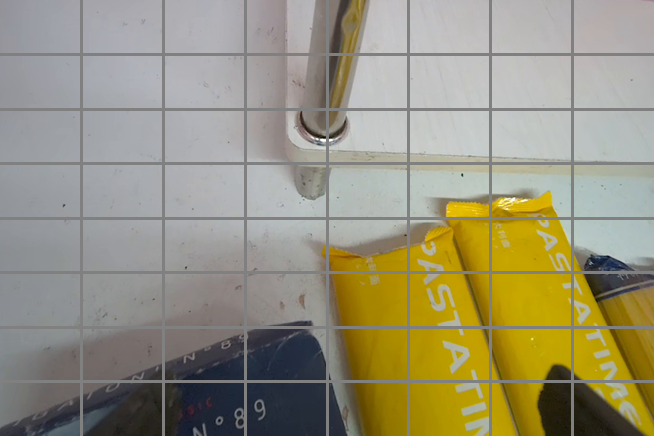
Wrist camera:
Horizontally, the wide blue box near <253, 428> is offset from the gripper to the left.
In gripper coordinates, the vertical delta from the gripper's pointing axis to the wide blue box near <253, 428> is 2.0 inches down.
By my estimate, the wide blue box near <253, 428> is 5.4 inches from the camera.
